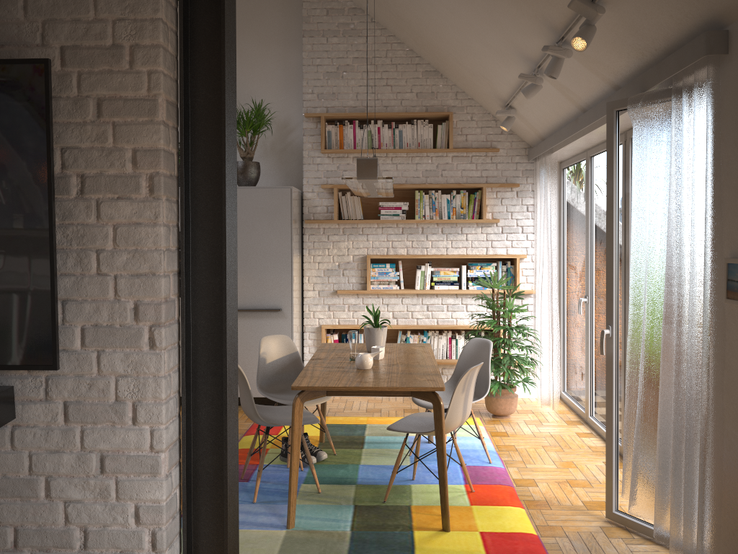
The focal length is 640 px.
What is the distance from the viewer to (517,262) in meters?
6.08

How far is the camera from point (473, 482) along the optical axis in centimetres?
394

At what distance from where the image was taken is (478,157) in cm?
615

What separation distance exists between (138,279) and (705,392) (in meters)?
2.28

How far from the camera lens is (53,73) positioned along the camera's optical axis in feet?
5.89

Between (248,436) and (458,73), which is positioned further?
(458,73)

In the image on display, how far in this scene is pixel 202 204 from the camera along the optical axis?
1942 mm

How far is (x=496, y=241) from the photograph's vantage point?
20.2ft

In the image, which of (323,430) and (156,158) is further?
(323,430)

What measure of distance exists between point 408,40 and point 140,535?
5.11 m

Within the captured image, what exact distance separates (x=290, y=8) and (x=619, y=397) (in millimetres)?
4962

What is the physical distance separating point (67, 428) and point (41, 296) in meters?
0.39

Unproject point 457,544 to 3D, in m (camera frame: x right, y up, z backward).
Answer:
(0.43, -1.45, -3.13)

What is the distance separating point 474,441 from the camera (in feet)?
15.5

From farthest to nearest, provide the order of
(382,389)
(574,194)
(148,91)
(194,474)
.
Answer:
(574,194), (382,389), (194,474), (148,91)

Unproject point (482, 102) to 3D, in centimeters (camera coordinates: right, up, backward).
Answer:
(107, 139, -601)

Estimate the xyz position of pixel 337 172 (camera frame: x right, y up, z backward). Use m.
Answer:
(-0.30, 0.76, -6.21)

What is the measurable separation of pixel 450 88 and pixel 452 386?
2.99 meters

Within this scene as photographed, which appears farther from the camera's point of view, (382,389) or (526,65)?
(526,65)

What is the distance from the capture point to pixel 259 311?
5.76m

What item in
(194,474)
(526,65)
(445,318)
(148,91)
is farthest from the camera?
(445,318)

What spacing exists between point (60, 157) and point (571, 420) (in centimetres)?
471

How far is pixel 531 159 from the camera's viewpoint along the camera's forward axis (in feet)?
19.4
